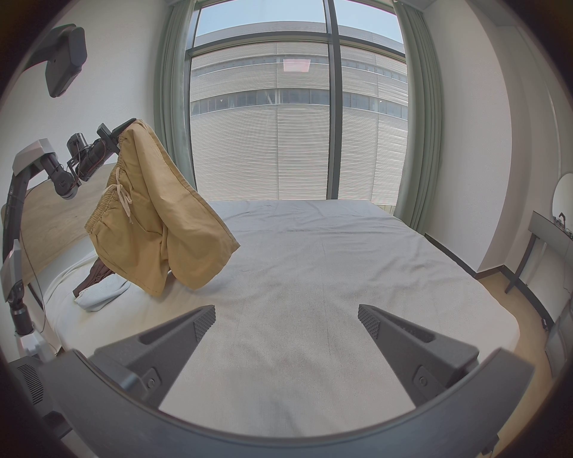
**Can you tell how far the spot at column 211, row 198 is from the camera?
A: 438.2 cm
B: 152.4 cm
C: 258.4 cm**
B

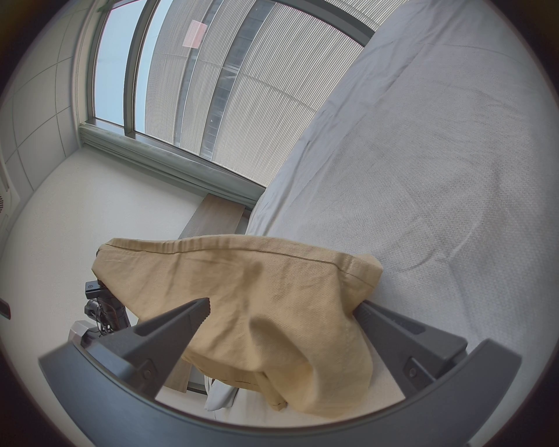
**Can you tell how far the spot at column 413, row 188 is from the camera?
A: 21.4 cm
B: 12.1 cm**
B

